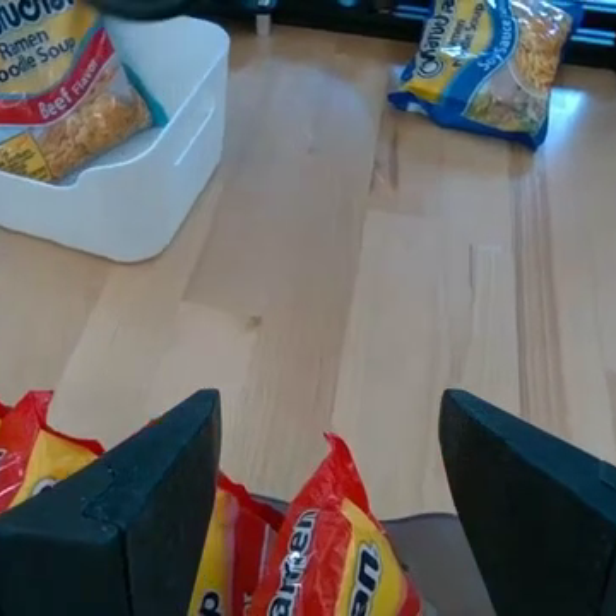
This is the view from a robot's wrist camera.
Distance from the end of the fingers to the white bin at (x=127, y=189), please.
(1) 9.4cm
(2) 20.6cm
2
